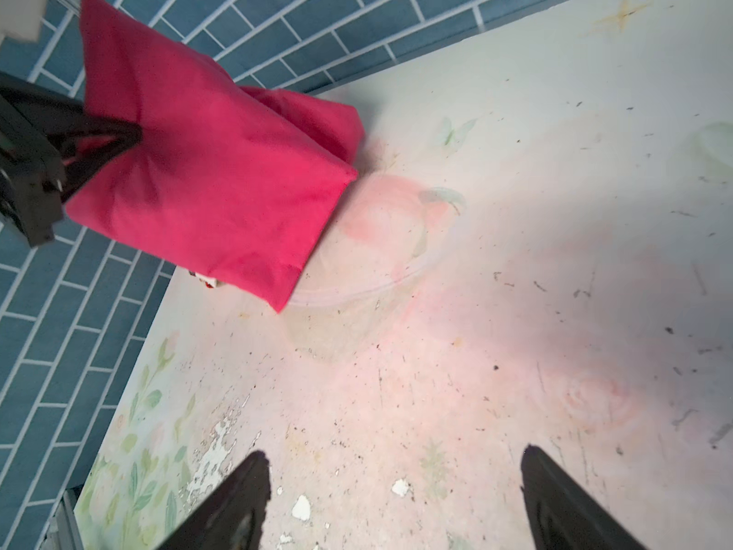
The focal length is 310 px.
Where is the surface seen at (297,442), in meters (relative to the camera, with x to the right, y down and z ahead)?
(-0.063, 0.147, 0.290)

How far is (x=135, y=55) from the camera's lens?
24.3 centimetres

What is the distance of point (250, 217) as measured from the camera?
1.048 feet

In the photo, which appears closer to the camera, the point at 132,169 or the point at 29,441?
the point at 132,169

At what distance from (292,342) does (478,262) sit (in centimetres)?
21.1

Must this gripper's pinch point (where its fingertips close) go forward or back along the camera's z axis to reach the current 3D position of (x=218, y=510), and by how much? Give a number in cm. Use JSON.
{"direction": "back", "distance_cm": 2.3}

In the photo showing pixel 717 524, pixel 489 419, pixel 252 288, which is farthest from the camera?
pixel 252 288

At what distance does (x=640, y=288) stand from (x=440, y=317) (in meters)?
0.13

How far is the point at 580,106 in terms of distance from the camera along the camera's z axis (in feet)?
0.76

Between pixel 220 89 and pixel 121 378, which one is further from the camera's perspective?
pixel 121 378

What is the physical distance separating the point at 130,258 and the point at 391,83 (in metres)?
0.56

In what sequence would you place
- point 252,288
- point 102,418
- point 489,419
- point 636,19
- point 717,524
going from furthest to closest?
1. point 102,418
2. point 252,288
3. point 636,19
4. point 489,419
5. point 717,524

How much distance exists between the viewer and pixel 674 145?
0.18 metres

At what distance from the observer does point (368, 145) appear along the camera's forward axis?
14.82 inches

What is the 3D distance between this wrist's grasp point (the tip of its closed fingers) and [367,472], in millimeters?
172

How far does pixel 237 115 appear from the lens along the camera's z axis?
27.2cm

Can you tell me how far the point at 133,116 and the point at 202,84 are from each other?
0.185ft

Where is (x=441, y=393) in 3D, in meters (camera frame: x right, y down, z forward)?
(0.056, 0.082, 0.222)

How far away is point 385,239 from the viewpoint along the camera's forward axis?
1.008ft

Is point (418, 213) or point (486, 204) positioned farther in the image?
point (418, 213)

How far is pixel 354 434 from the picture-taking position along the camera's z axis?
25.6 cm

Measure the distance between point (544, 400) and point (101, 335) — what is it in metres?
0.72

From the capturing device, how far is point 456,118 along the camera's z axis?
304 mm

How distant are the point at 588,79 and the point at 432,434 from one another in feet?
0.92

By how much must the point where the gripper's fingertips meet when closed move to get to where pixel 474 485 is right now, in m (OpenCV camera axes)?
(0.063, 0.072, 0.097)

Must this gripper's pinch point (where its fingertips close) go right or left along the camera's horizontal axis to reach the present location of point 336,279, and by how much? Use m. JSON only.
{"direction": "left", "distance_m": 0.036}

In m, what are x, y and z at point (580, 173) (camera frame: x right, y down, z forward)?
(0.154, -0.068, 0.214)
